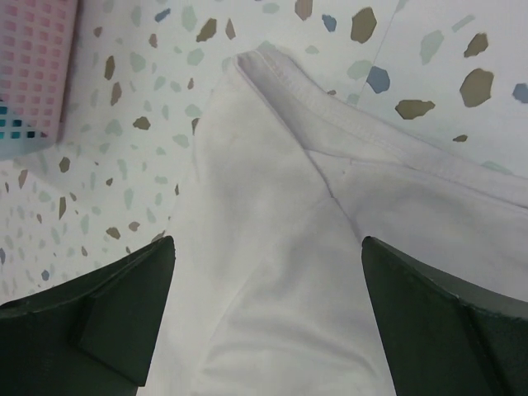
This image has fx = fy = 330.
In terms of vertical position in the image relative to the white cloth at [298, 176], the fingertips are further down.
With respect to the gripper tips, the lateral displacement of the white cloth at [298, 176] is 19 mm to the right.
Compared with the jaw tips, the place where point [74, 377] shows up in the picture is lower.
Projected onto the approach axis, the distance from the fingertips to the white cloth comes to 67 mm.
